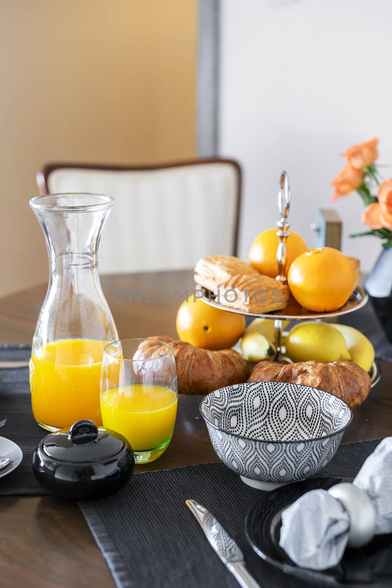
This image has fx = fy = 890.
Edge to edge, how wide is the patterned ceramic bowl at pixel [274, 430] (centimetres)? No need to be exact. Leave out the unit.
14

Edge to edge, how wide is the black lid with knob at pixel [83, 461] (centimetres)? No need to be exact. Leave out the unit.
10

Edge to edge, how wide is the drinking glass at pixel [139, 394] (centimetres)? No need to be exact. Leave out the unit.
8

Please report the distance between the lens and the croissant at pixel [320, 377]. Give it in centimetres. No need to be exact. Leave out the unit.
97

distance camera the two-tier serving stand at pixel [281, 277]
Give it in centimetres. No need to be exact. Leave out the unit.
108

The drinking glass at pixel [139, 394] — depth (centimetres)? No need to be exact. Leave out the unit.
92

